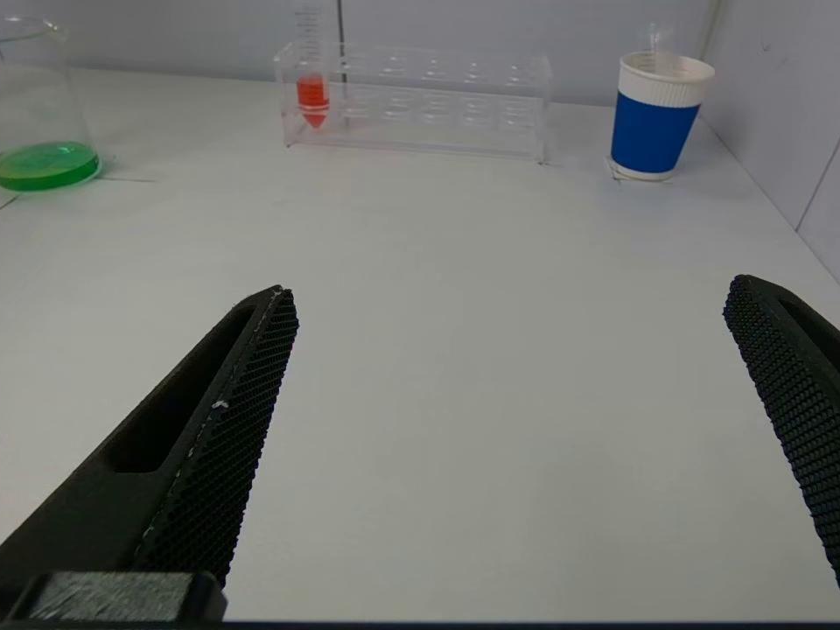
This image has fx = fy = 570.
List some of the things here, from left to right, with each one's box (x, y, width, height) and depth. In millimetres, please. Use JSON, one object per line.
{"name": "clear test tube rack", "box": [275, 42, 276, 122], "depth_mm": 623}
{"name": "plastic centrifuge tube", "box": [295, 0, 35, 128], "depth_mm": 495}
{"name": "blue paper cup", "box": [610, 52, 105, 129], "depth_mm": 462}
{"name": "plastic centrifuge tube", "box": [635, 23, 44, 53], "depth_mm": 495}

